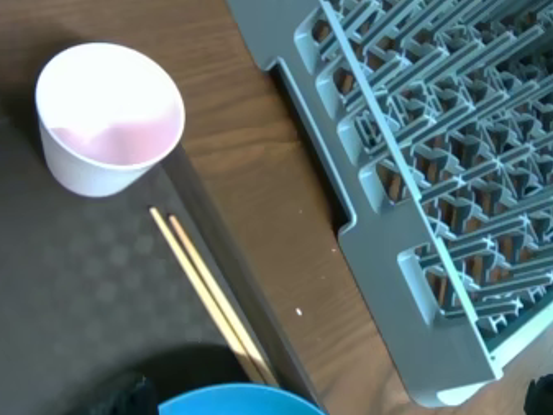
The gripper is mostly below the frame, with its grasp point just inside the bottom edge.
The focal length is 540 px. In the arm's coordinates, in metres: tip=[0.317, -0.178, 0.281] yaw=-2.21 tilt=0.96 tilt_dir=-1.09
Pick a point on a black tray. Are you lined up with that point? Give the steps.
Black tray: pixel (35, 300)
Where the gripper would land if lowered straight down: (93, 412)
Offset right in the image ≈ -0.044 m
Offset up in the image ≈ 0.062 m
Image right, in the arm's axes = (cos(yaw), sin(yaw)) = (cos(-2.21), sin(-2.21)) = (-0.597, -0.803)
Image up, in the arm's axes = (-sin(yaw), cos(yaw)) = (0.803, -0.597)
Move = offset right × image right + offset up × image up = -0.044 × (-0.597, -0.803) + 0.062 × (0.803, -0.597) = (0.076, -0.002) m
Goal = tip + move = (0.317, -0.178) + (0.076, -0.002) = (0.393, -0.180) m
Length of the move = √(0.076² + (-0.002)²) = 0.076 m
Lined up (within 0.02 m)? 0.076 ≥ 0.02, so no
